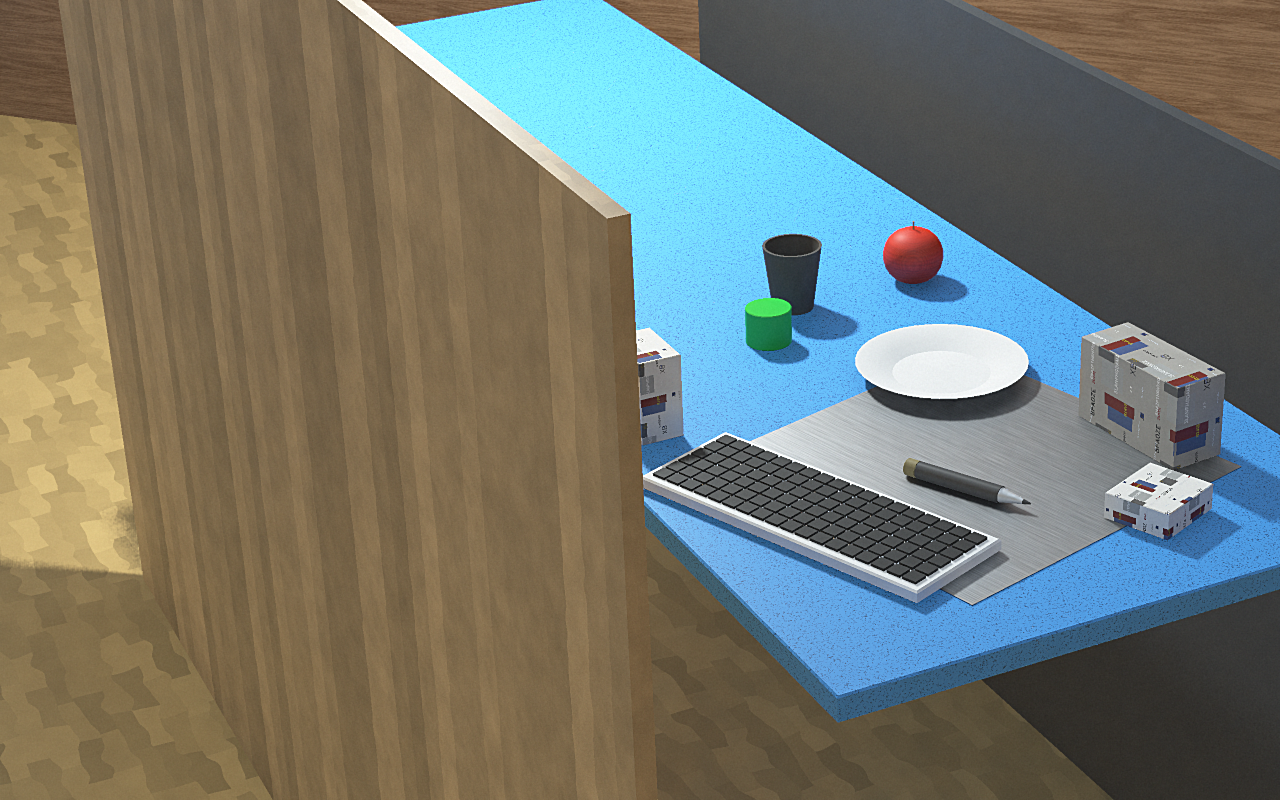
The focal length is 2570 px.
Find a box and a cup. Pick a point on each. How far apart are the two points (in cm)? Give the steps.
Box: pixel (1158, 501), depth: about 249.8 cm
Cup: pixel (793, 269), depth: about 295.6 cm
Offset in the image plane: about 41.0 cm
Depth offset = 295.6 - 249.8 = 45.8 cm
Straight-line distance = sqrt(offset in the image plane^2 + depth offset^2) = sqrt(41.0^2 + 45.8^2) = 61.5 cm
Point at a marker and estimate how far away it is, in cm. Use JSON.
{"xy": [960, 482], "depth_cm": 258.1}
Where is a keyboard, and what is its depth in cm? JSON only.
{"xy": [822, 516], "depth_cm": 252.4}
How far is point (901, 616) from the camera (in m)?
2.385
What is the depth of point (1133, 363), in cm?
262.6
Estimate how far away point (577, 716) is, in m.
2.301
